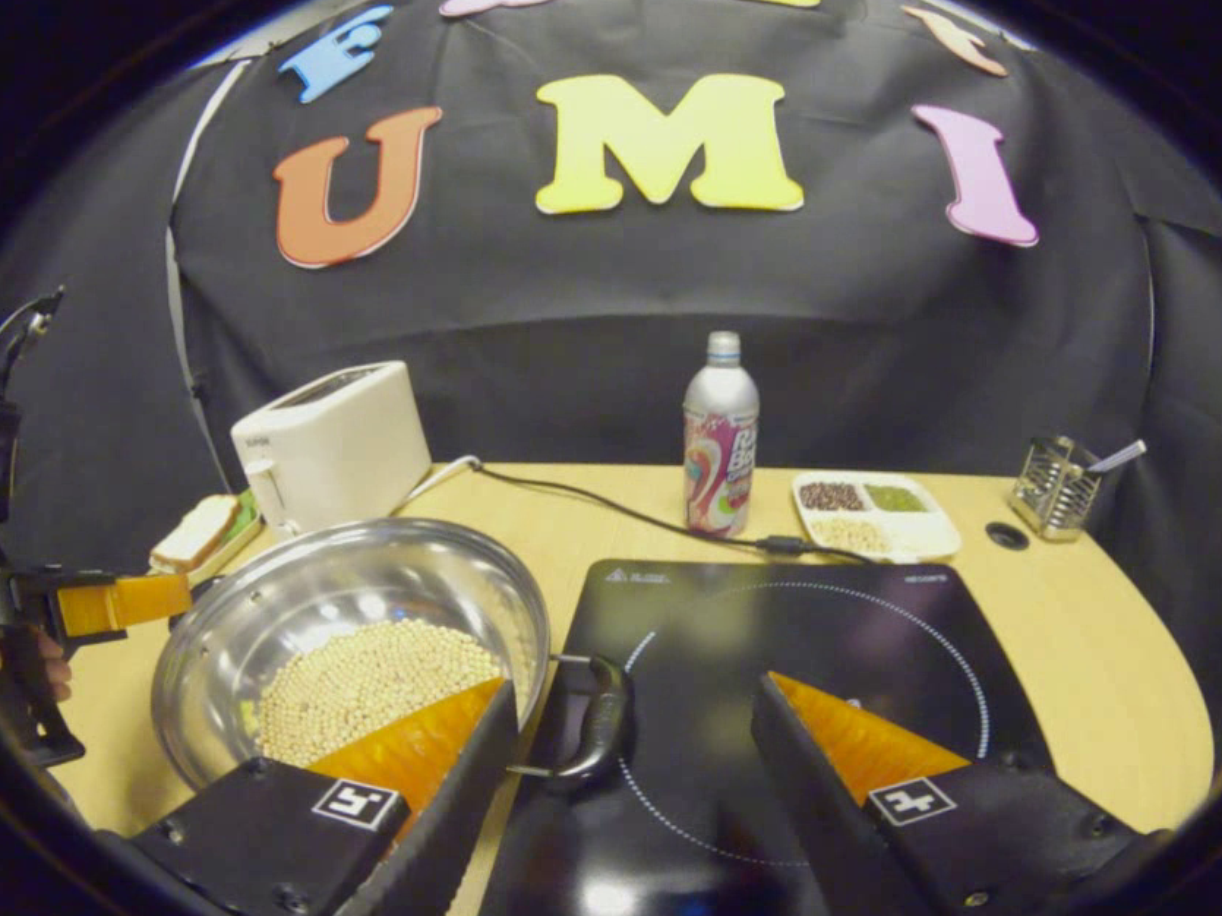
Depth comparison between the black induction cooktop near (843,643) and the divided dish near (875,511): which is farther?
divided dish
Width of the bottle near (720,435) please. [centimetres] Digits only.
6.5
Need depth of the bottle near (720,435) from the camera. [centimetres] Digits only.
38.9
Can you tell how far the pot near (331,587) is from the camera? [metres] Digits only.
0.318
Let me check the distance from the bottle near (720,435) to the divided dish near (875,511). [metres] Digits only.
0.201
